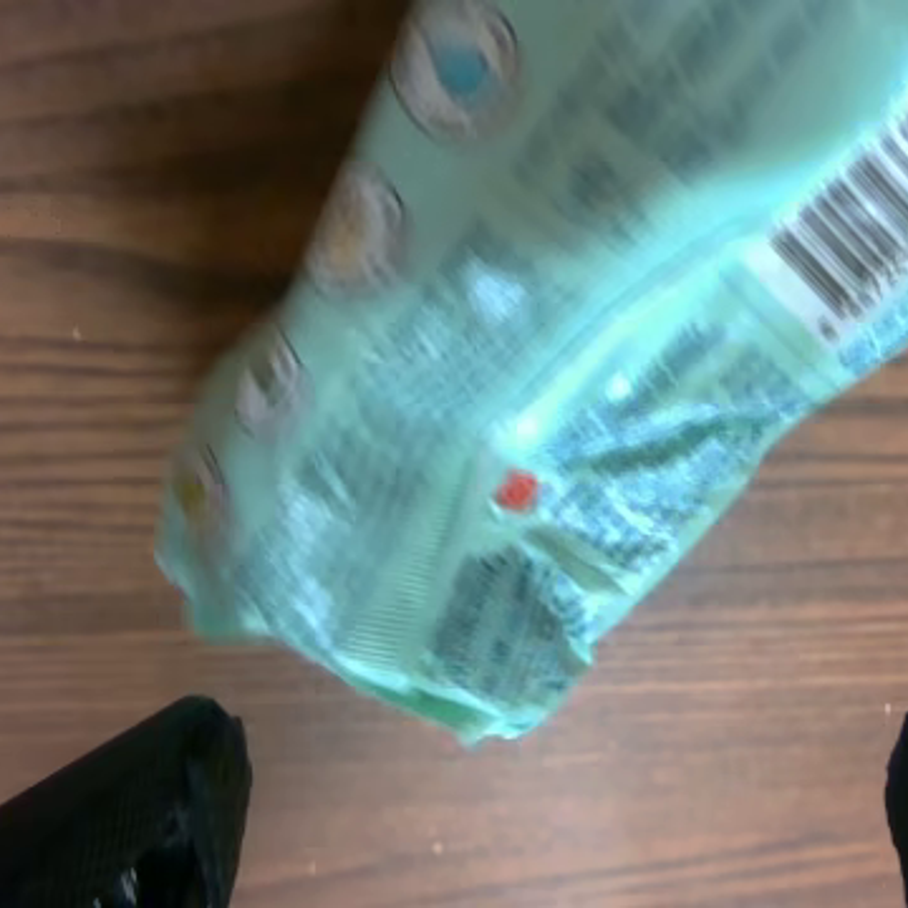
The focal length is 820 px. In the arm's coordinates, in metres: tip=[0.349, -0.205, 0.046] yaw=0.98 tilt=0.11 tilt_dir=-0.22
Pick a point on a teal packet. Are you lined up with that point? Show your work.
Teal packet: pixel (677, 192)
Spot straight below the gripper: (546, 588)
Gap right in the image: about 0.013 m
Gap up in the image: about 0.057 m
Image right, in the arm's axes = (cos(yaw), sin(yaw)) = (cos(0.98), sin(0.98)) = (0.557, 0.830)
Image up, in the arm's axes = (-sin(yaw), cos(yaw)) = (-0.830, 0.557)
Move = gap right * image right + gap up * image up = 0.013 * (0.557, 0.830) + 0.057 * (-0.830, 0.557) = (-0.040, 0.043) m
Goal = tip + move = (0.349, -0.205) + (-0.040, 0.043) = (0.309, -0.162) m
Length of the move = sqrt((-0.040)^2 + 0.043^2) = 0.059 m
Lined up (within 0.02 m)? 0.059 >= 0.02, so no
